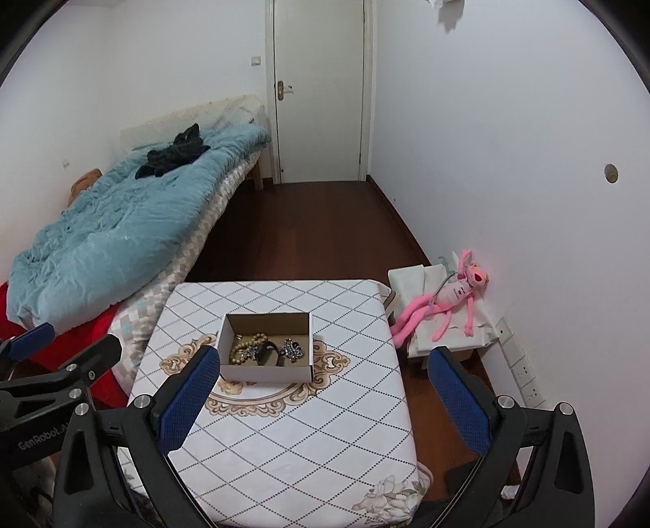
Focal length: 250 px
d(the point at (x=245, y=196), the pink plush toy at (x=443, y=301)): 192 centimetres.
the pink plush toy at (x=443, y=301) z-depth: 87 centimetres.
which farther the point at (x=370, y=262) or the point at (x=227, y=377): The point at (x=370, y=262).
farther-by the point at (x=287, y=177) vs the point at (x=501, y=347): 162 centimetres.
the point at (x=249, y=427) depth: 37 centimetres.
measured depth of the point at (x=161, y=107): 159 centimetres.
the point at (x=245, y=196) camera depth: 215 centimetres.
